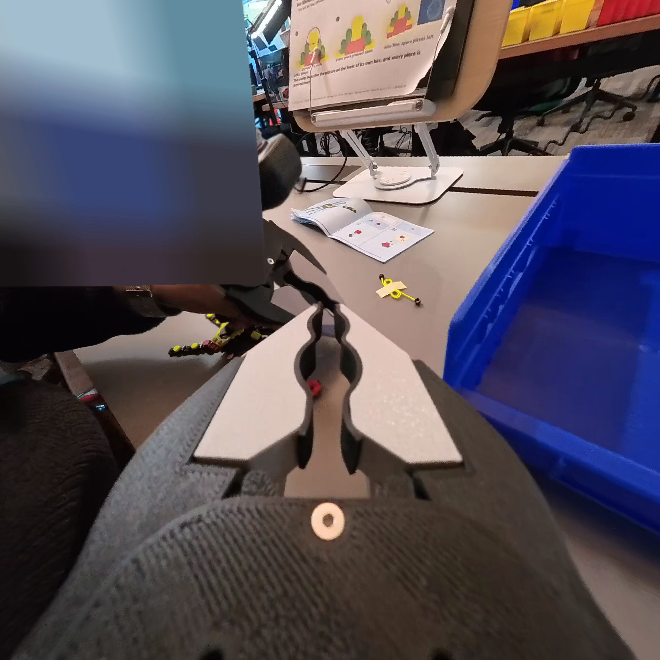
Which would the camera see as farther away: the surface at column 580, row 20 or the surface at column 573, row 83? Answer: The surface at column 573, row 83.
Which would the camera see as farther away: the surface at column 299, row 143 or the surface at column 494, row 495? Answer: The surface at column 299, row 143.
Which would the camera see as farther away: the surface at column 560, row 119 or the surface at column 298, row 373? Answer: The surface at column 560, row 119.
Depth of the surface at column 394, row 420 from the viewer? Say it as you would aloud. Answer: Seven centimetres.
